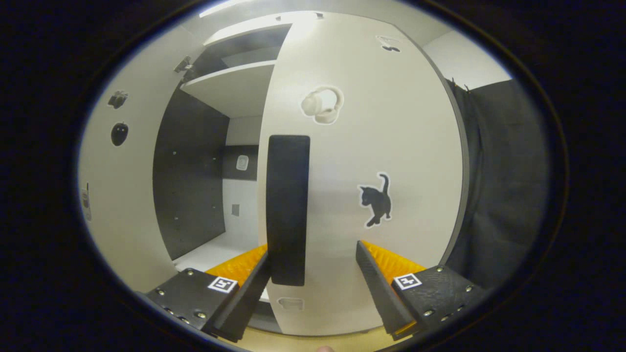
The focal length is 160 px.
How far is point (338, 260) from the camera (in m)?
0.140
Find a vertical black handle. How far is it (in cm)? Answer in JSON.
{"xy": [287, 148], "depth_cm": 11.2}
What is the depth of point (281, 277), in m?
0.114
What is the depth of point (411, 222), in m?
0.138
